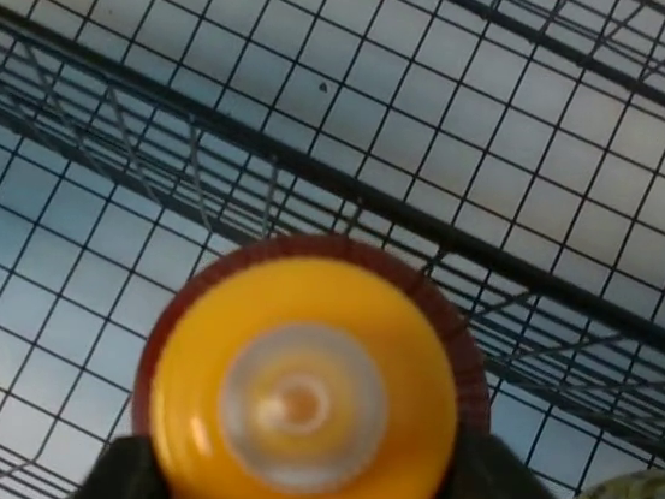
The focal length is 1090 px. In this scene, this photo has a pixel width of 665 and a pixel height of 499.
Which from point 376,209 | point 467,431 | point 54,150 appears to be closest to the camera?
point 467,431

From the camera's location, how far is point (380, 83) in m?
0.307

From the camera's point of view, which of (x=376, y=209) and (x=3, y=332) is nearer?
(x=376, y=209)

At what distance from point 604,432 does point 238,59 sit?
0.143 metres

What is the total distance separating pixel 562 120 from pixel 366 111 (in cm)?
5.4

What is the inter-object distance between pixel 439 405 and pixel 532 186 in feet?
0.687

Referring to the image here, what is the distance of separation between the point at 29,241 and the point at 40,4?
2.65 inches

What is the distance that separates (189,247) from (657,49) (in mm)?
142

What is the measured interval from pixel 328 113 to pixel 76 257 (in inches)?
3.21

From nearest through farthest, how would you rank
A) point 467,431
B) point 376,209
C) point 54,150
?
point 467,431
point 376,209
point 54,150

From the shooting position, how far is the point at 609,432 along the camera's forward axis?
29.9cm

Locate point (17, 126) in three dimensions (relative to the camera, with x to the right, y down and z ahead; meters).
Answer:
(-0.087, -0.034, 0.295)

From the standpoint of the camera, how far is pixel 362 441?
0.099m

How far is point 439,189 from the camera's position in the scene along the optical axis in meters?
0.306

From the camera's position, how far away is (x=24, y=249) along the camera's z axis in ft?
0.987

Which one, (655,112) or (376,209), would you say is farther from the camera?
(655,112)

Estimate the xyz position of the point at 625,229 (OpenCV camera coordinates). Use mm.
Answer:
(81, -6, 308)

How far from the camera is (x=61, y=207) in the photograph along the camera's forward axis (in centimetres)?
30.3

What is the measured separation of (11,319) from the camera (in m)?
0.300

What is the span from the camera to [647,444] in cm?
28.0

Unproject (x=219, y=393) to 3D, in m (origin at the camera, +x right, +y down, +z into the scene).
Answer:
(-0.010, 0.013, 0.101)

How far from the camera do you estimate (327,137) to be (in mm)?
304

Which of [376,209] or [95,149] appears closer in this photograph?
[376,209]
